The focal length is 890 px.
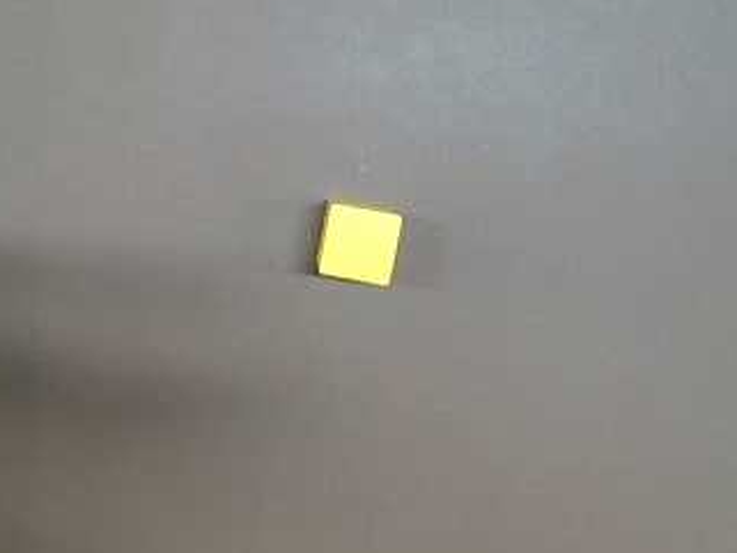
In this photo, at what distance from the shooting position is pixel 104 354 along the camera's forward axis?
0.665m

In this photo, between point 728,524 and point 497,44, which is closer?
point 497,44

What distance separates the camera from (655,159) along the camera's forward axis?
67.2 centimetres

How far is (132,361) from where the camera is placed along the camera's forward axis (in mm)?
667

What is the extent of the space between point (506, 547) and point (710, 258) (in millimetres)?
270

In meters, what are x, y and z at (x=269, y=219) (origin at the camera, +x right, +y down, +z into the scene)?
(-0.074, -0.042, 0.658)

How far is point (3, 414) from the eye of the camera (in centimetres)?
66.6

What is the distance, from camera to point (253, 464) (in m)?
0.687

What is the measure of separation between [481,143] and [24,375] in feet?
1.271

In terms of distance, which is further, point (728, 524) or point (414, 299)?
point (728, 524)

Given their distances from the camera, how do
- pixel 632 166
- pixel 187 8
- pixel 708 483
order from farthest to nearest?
pixel 708 483, pixel 632 166, pixel 187 8

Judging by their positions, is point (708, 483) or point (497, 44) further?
point (708, 483)

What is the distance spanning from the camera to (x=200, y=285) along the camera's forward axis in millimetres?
662

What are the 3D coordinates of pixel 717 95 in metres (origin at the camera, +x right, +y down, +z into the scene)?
(0.248, -0.130, 0.668)

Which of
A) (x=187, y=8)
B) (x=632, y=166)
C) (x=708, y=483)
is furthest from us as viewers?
(x=708, y=483)

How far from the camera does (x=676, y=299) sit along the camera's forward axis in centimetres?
69.0

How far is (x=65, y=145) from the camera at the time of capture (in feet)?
2.094

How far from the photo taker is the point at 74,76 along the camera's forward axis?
0.631 m

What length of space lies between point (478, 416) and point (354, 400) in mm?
96

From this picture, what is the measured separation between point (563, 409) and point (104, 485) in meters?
0.362

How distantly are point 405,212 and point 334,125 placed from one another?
3.25 inches

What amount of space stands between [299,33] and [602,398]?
14.01 inches

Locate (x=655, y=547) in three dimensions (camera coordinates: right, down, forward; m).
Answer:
(0.224, 0.214, 0.720)
